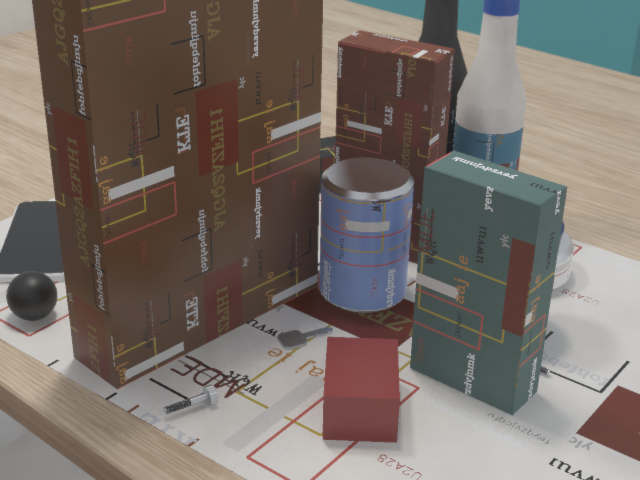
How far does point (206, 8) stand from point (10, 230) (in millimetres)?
363

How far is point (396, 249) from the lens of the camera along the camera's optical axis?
83.2 centimetres

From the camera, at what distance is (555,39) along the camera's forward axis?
2.08 m

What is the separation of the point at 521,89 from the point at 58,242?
431 mm

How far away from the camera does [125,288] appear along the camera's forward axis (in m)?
0.73

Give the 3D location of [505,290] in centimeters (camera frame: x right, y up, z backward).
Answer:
(12.5, -3.4, -70.2)

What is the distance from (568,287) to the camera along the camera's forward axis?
89.6 cm

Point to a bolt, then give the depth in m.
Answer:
(205, 396), 0.739 m

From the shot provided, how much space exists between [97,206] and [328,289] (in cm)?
23.8

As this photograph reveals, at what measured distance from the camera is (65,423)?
725 mm

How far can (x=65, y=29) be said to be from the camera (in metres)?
0.64

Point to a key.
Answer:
[300, 338]

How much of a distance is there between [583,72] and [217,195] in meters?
0.78

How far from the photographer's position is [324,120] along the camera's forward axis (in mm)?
1218

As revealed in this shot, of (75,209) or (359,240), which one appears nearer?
(75,209)

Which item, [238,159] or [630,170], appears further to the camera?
[630,170]

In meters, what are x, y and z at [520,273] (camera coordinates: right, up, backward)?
(0.133, -0.022, -0.689)

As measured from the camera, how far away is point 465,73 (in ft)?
3.09

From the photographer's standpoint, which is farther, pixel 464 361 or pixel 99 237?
pixel 464 361
